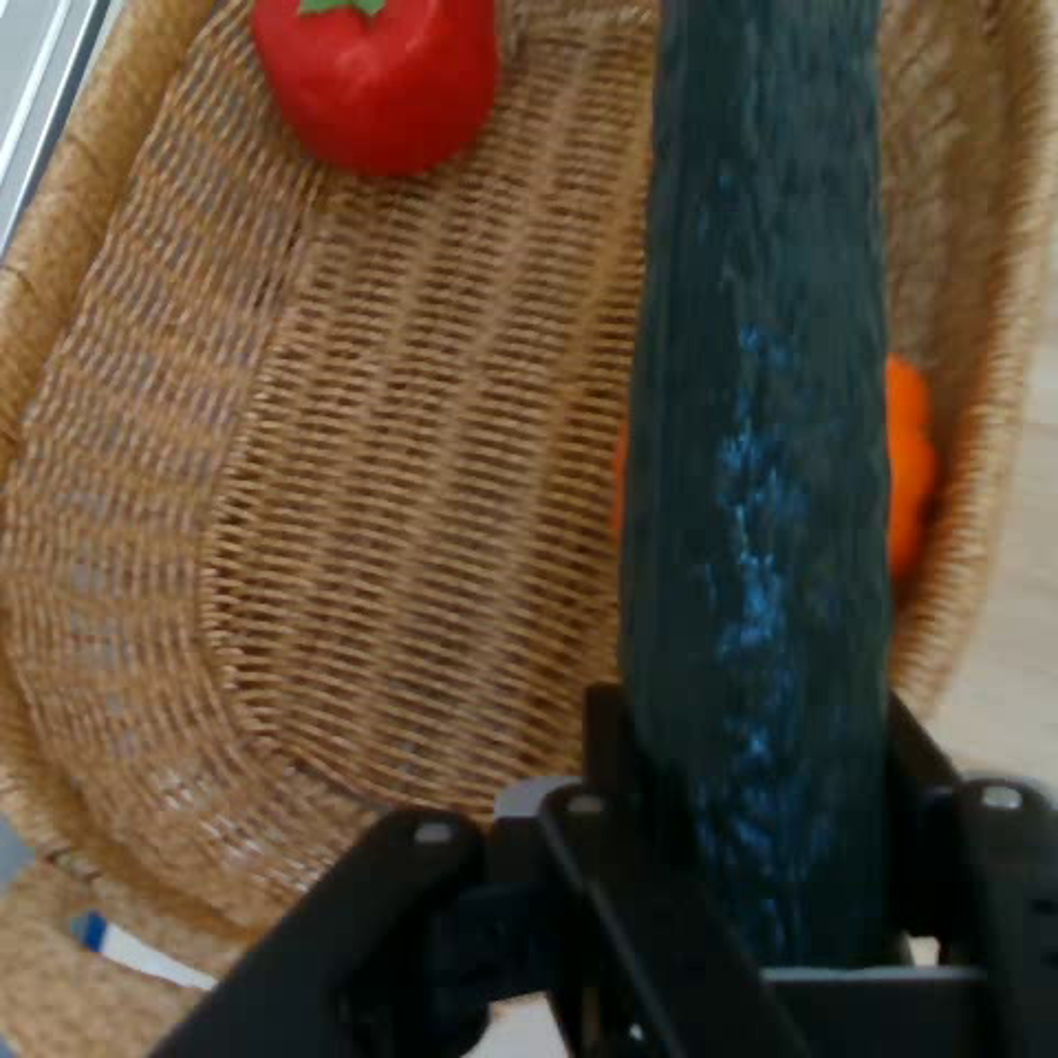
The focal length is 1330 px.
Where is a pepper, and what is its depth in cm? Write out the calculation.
Position in the image: (378, 76)
Edge pixels: (270, 89), (497, 89)
Apparent size = 497 - 270 = 227 px
Physical size ≈ 7.1 cm
Distance from the camera = focal length · physical size / apparent size = 1330 · 7.1 / 227 = 41.6 cm
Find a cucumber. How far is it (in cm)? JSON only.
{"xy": [759, 488], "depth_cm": 14.2}
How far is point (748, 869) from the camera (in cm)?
13.5
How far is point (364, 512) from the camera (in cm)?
39.8
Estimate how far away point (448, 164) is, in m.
0.435
